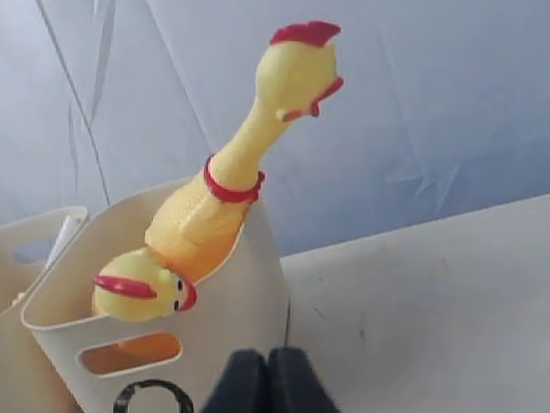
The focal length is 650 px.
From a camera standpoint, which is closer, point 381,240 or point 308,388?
point 308,388

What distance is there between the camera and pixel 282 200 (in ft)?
2.828

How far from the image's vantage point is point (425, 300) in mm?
598

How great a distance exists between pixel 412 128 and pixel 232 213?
352mm

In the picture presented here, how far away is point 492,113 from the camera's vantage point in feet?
2.526

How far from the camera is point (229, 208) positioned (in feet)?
1.692

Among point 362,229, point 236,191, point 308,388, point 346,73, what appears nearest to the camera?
point 308,388

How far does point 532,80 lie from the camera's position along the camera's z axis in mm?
747

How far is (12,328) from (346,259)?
34.8 centimetres

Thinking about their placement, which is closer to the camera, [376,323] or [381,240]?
[376,323]

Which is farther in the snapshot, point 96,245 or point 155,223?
point 96,245

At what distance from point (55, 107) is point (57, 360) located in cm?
46.0

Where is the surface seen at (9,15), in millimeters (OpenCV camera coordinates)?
(-320, -230, 801)

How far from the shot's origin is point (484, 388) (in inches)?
18.84

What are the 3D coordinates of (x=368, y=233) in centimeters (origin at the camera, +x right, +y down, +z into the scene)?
(12.3, 3.6, 86.6)

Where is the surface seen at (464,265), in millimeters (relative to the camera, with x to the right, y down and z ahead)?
(180, 57, 628)

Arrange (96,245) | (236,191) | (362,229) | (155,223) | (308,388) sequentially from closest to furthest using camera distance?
(308,388), (236,191), (155,223), (96,245), (362,229)

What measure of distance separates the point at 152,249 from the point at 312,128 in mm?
336

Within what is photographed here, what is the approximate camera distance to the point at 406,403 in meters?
0.490

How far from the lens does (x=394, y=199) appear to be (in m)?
0.837

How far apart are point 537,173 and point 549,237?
7.53 inches

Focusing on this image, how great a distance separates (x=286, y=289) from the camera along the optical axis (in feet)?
2.196

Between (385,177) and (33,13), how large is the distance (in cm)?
47.0
